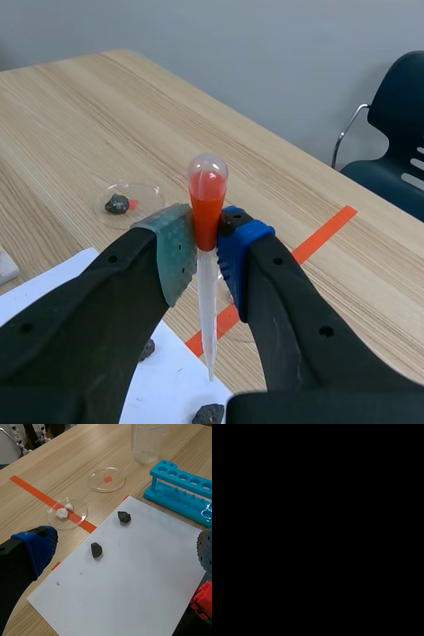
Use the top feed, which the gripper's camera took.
Depth reading at pixel [15, 88] in centimeters?
Answer: 67.2 centimetres
What's the camera depth reading for pixel [337, 13] in centimeters?
Answer: 90.3 centimetres
Pixel [68, 128] or pixel [394, 39]: which one is farther away from the camera?
Answer: pixel [394, 39]
What's the distance to pixel [261, 142] from the camera position in centimeters?
Answer: 62.3 centimetres
how far is pixel [261, 142] from pixel [195, 399] in real life
(Unit: centimeters)
Answer: 43.5 centimetres
Does pixel [195, 399] lie farther from the camera than pixel [15, 200]?
Answer: no
I need the actual distance from pixel [15, 88] to pixel [394, 39], not the on-screen one. (Unit: centimeters)
Answer: 91.1 centimetres
Give me the direct distance from pixel [68, 128] to pixel [15, 200]. (Unit: centimeters)
Answer: 17.7 centimetres
